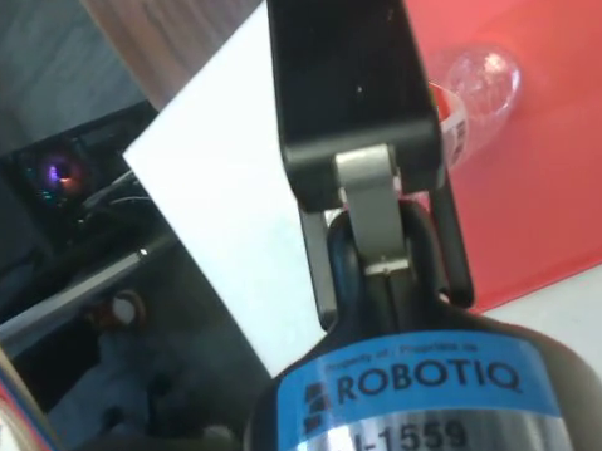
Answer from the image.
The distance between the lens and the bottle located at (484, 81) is 20.1 inches.
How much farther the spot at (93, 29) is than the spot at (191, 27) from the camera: 44.7 inches.
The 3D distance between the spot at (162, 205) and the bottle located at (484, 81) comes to 14.9 inches.
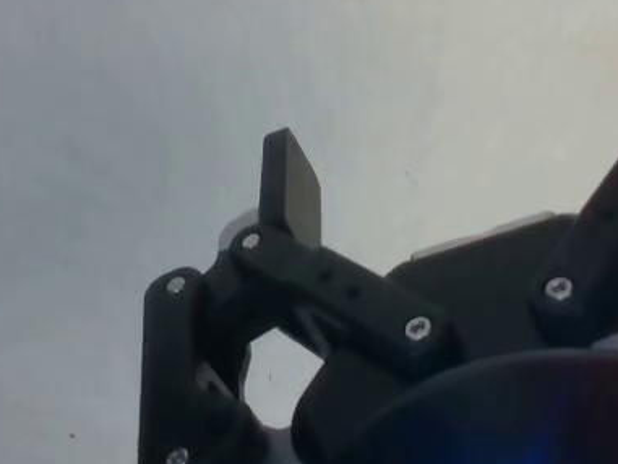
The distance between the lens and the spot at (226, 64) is 16.5 inches.
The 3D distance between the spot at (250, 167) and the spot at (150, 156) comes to 1.8 inches.
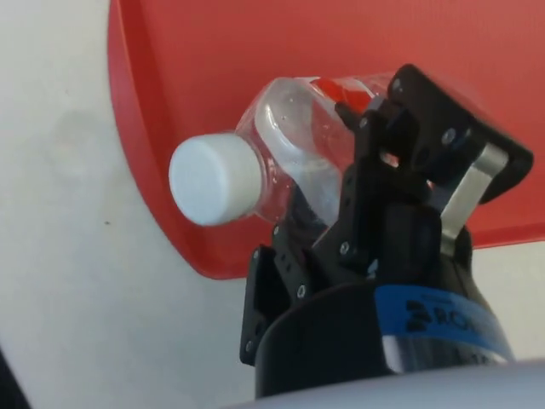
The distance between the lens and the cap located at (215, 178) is 9.3 inches.
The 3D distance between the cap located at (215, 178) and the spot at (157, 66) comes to 7.8 inches.
